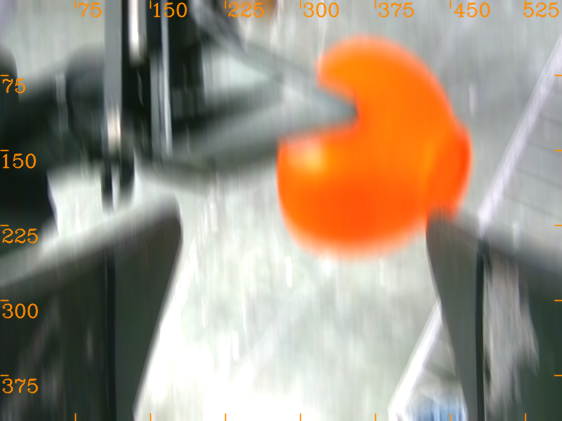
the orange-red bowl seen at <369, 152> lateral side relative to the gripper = right
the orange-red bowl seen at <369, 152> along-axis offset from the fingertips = 31 millimeters
